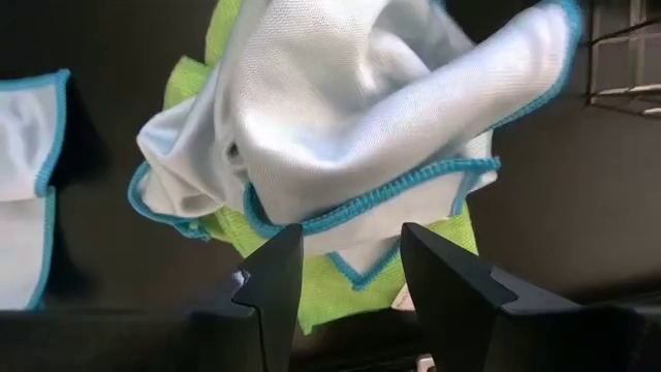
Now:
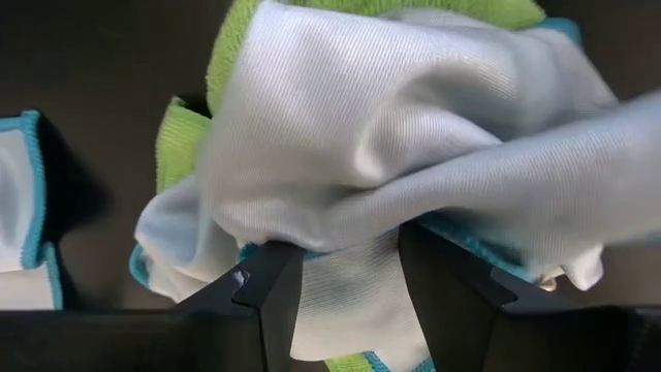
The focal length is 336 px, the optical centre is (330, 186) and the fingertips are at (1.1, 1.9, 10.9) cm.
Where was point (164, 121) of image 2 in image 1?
[175, 69]
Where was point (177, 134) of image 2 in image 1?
[179, 80]
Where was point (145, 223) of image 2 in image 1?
[144, 132]
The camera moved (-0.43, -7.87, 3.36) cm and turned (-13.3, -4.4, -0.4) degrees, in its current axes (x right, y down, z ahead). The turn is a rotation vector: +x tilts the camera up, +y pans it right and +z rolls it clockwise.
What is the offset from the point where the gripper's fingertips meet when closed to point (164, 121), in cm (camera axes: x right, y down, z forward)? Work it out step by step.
In image 1: (175, 69)
Lens distortion: small
Corrected for the turn = (175, 69) rotated by (13.3, 4.4, 0.4) degrees = (191, -23)
Shift in y = -23 - 121 = -144 px
Pixels from centre = -23 - 186 = -209 px
Depth = (focal length * move down - pixels from centre * move ahead) / shift = (336 * (-7.87) - (-209) * 3.36) / (-144) = (-2644.32 - (-702.24)) / (-144) = -1942.08 / (-144) = 13.5 cm
Right of the camera = (x - centre x) * depth / focal length = (164 - 330) * 13.5 / 336 = -6.7 cm
Down from the camera = (y - centre y) * depth / focal length = (121 - 186) * 13.5 / 336 = -2.6 cm
From the fingertips = (right, down, depth) - fingertips = (-6.7, -2.6, 13.5) - (1.1, 1.9, 10.9) = (-7.8, -4.5, 2.6) cm
Between the fingers? no
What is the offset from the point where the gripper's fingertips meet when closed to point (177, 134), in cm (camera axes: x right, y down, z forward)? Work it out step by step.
In image 1: (179, 80)
Lens distortion: small
Corrected for the turn = (179, 80) rotated by (13.3, 4.4, 0.4) degrees = (196, -10)
Shift in y = -10 - 134 = -144 px
Pixels from centre = -10 - 186 = -196 px
Depth = (focal length * move down - pixels from centre * move ahead) / shift = (336 * (-7.87) - (-196) * 3.36) / (-144) = (-2644.32 - (-658.56)) / (-144) = -1985.76 / (-144) = 13.8 cm
Right of the camera = (x - centre x) * depth / focal length = (177 - 330) * 13.8 / 336 = -6.3 cm
Down from the camera = (y - centre y) * depth / focal length = (134 - 186) * 13.8 / 336 = -2.1 cm
From the fingertips = (right, down, depth) - fingertips = (-6.3, -2.1, 13.8) - (1.1, 1.9, 10.9) = (-7.4, -4.0, 2.9) cm
Between the fingers? no
